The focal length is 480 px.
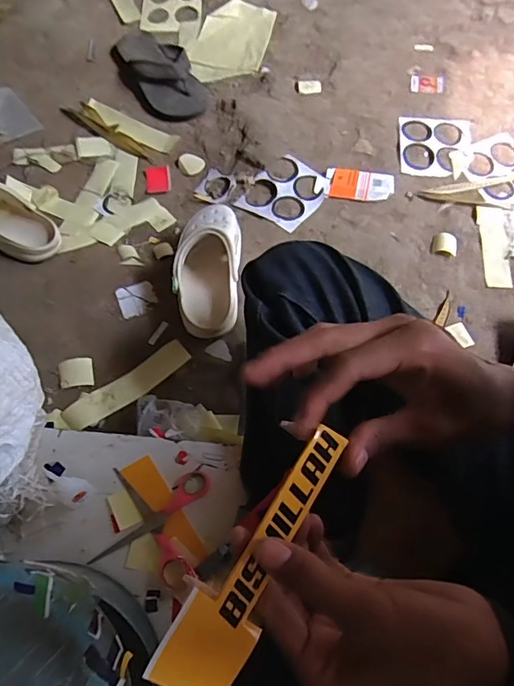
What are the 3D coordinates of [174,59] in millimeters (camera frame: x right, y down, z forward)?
(-162, -538, 1062)

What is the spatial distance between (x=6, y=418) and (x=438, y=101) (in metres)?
0.959

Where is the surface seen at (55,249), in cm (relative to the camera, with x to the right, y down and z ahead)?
(-33.6, -14.5, 84.6)

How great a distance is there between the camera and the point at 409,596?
0.718ft

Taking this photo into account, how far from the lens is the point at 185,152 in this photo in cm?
100.1

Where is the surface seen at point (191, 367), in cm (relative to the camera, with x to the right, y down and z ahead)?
(-9.7, 4.3, 71.5)

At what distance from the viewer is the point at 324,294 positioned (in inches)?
20.31

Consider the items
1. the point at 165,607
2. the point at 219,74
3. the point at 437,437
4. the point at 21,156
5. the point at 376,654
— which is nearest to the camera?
the point at 376,654

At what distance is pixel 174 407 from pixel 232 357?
11.4 centimetres

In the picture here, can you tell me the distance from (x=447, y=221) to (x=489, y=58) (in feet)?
1.415

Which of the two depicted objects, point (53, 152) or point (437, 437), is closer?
point (437, 437)

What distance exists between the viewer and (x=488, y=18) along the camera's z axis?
113.1 centimetres

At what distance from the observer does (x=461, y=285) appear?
31.50 inches

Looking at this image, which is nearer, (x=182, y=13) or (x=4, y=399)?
(x=4, y=399)

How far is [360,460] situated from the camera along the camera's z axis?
0.257 m

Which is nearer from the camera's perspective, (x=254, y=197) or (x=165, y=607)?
(x=165, y=607)

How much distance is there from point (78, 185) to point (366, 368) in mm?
854

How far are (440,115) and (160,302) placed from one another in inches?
25.41

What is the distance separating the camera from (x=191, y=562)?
0.480m

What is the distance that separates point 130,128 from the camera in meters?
1.017

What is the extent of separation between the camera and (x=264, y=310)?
20.47 inches

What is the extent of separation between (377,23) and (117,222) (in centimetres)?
69.1

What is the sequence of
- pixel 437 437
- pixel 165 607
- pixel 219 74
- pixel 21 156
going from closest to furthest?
1. pixel 437 437
2. pixel 165 607
3. pixel 21 156
4. pixel 219 74
